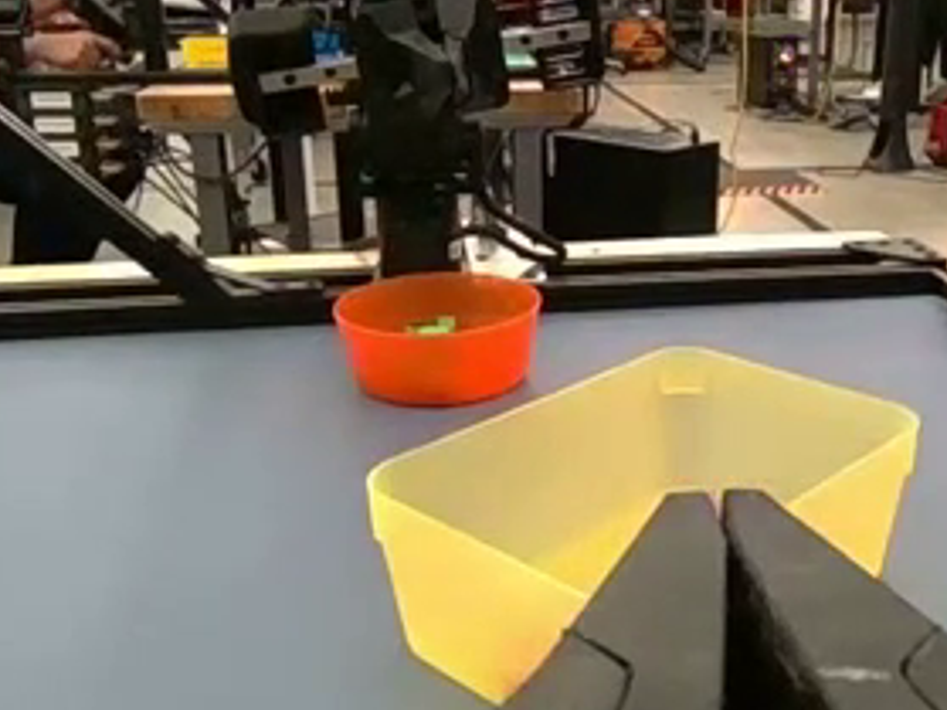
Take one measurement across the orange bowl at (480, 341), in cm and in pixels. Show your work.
True span ≈ 10.2 cm
Edge pixels: (344, 339), (531, 339)
Span in the image = 531 - 344 = 187 px
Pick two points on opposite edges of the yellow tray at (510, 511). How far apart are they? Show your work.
True span ≈ 20.8 cm
Edge pixels: (395, 589), (912, 412)
Span in the image = √((912 - 395)² + (589 - 412)²) = 546 px
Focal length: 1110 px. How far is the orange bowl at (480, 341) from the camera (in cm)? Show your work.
Depth = focal length · true span / span in the image = 1110 · 10.2 / 187 = 60.5 cm
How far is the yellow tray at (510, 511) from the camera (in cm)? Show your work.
Depth = focal length · true span / span in the image = 1110 · 20.8 / 546 = 42.3 cm
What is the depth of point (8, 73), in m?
2.01
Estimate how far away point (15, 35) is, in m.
1.99
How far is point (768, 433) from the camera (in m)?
0.48
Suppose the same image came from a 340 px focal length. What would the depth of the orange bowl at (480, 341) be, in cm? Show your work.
Depth = focal length · true span / span in the image = 340 · 10.2 / 187 = 18.5 cm
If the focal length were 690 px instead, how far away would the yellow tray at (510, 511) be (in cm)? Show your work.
Depth = focal length · true span / span in the image = 690 · 20.8 / 546 = 26.3 cm
